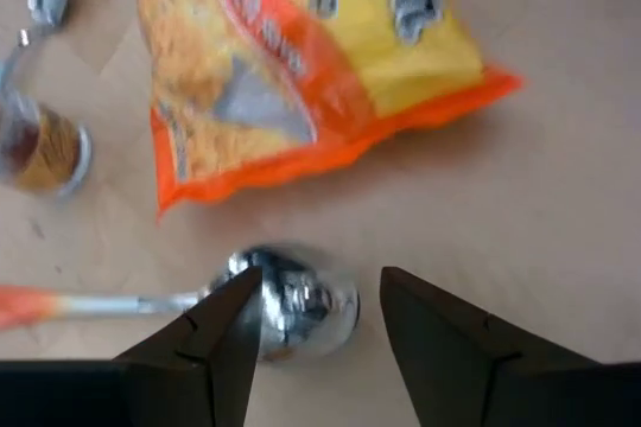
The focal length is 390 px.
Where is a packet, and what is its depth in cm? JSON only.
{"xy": [293, 78], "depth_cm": 12.2}
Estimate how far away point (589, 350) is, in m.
0.106
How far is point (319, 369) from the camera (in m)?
0.132
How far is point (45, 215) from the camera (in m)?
0.191
